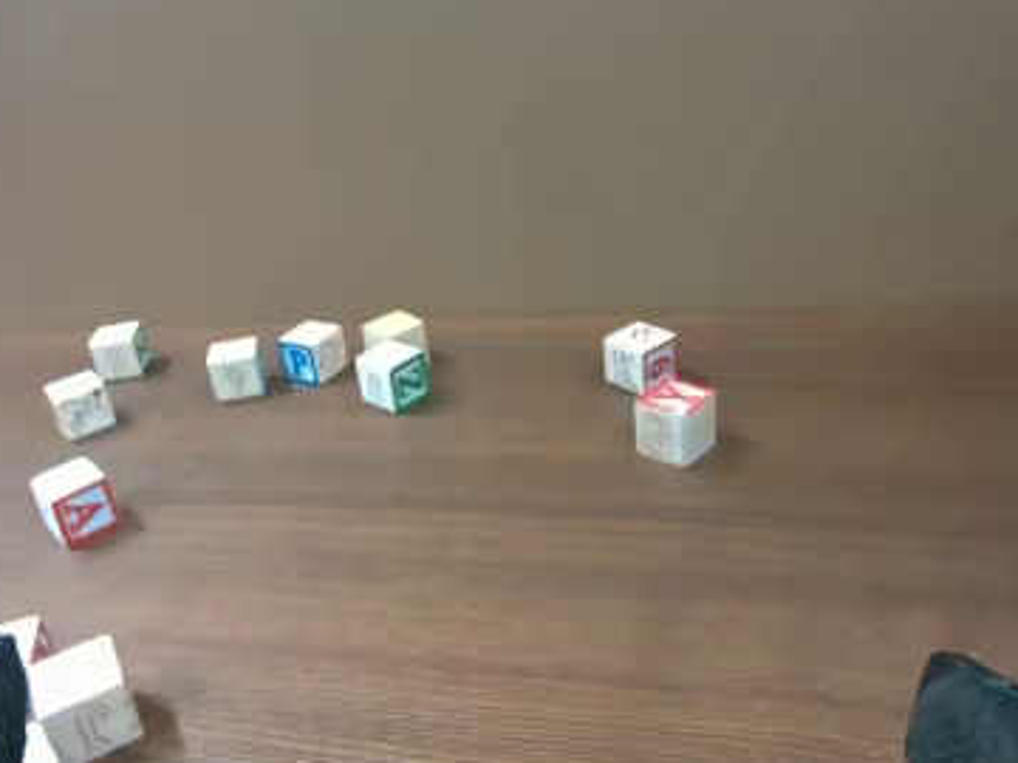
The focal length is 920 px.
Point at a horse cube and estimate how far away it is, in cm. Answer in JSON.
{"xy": [72, 490], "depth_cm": 44.9}
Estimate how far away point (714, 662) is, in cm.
33.6
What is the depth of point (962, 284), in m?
0.572
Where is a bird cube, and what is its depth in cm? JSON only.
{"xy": [643, 346], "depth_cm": 50.9}
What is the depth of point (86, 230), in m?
0.693
